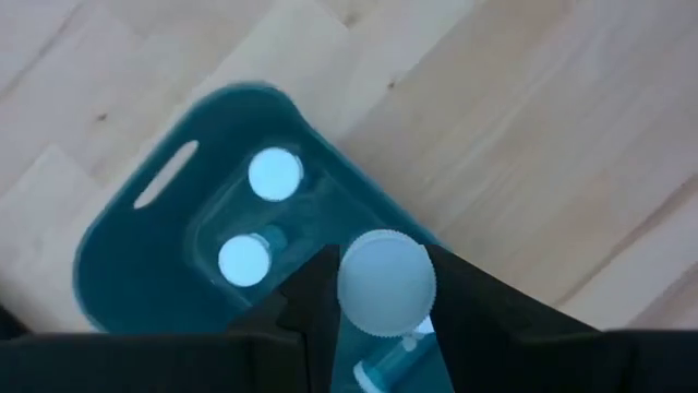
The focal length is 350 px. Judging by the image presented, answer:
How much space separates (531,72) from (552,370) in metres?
0.24

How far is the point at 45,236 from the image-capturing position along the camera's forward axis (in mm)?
242

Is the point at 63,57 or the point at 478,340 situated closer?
the point at 478,340

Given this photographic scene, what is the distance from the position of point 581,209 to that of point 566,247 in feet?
0.09

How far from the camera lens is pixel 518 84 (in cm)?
23.6

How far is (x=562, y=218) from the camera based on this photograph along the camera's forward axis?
243mm

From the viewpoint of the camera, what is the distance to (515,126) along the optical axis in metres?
0.24

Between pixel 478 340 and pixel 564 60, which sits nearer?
pixel 478 340

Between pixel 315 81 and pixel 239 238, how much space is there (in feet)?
0.39

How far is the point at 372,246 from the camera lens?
94 mm

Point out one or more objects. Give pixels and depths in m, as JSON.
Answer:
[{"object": "held medicine bottle", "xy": [386, 286], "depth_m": 0.093}]

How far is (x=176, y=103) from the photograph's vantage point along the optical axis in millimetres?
236

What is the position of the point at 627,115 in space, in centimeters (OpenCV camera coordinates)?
(18.8, -5.8, 23.8)

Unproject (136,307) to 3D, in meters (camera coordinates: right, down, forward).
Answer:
(-0.114, 0.057, 0.186)

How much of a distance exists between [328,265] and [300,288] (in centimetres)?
1.4

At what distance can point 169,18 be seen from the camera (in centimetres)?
23.2

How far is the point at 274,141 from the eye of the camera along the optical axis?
232 millimetres

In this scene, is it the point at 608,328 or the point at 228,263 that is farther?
the point at 608,328
